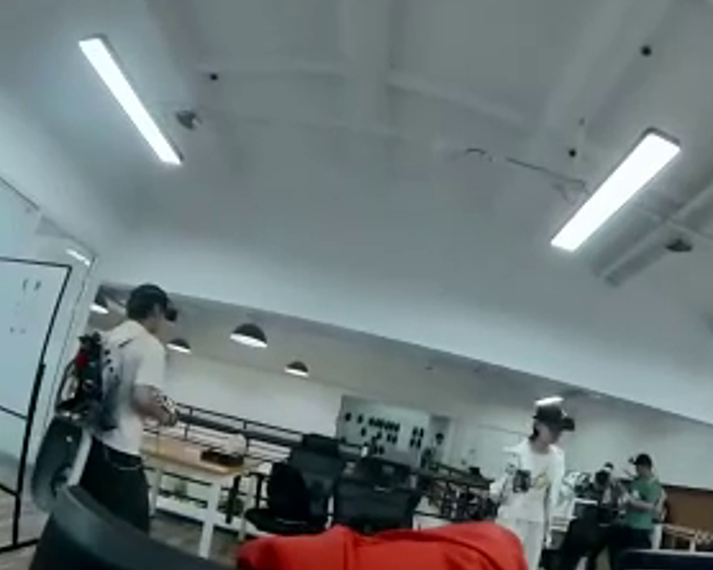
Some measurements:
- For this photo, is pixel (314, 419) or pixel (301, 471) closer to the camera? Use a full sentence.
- Looking at pixel (314, 419) and pixel (301, 471), the camera sits closer to pixel (301, 471).
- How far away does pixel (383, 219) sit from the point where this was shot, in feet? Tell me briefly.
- By my estimate, pixel (383, 219) is 14.8 ft from the camera.
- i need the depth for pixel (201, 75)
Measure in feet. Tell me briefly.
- The range from the camera to pixel (201, 75) is 11.7 ft.
